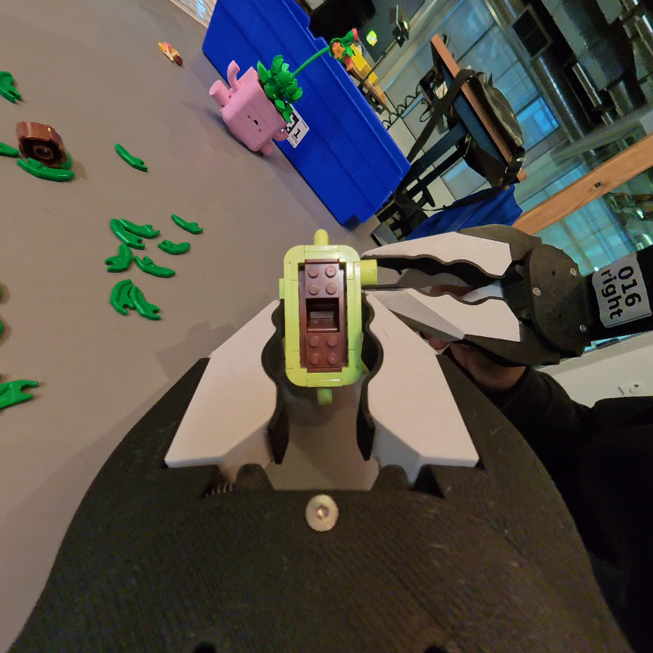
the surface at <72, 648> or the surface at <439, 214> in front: the surface at <72, 648>
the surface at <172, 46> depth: 28.5 centimeters
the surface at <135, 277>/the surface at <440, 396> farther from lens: the surface at <135, 277>
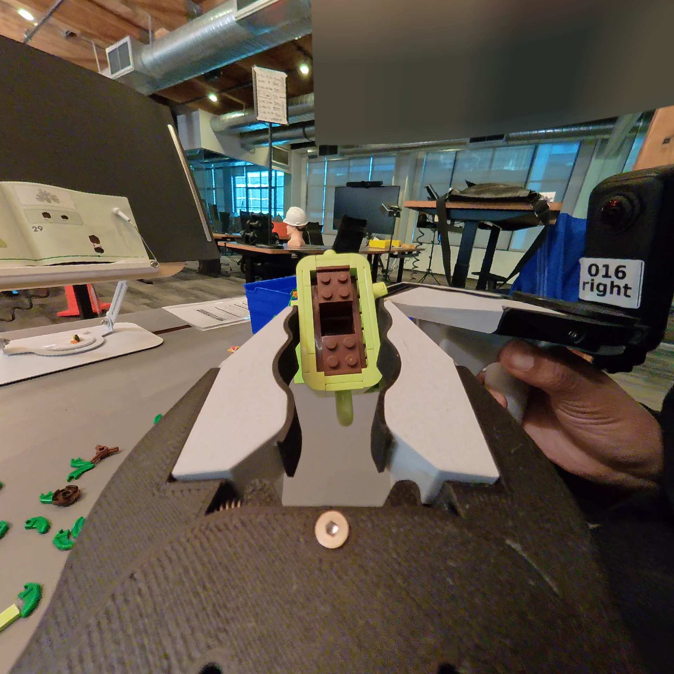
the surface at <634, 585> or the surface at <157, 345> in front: the surface at <634, 585>
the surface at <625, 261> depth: 17.4 centimeters
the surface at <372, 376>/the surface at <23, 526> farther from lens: the surface at <23, 526>
